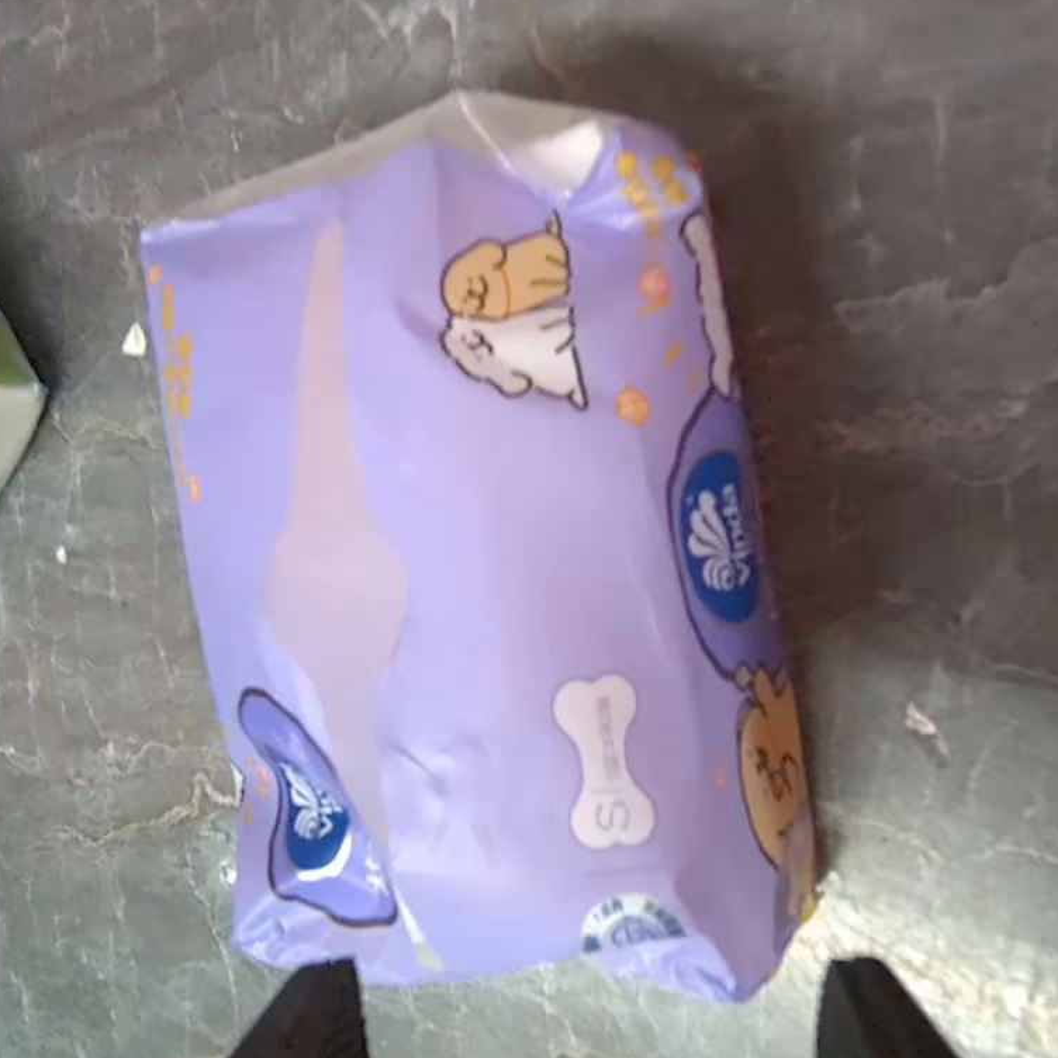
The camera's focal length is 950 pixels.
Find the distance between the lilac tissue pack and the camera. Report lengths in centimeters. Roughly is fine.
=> 15
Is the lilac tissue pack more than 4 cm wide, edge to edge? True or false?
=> True.
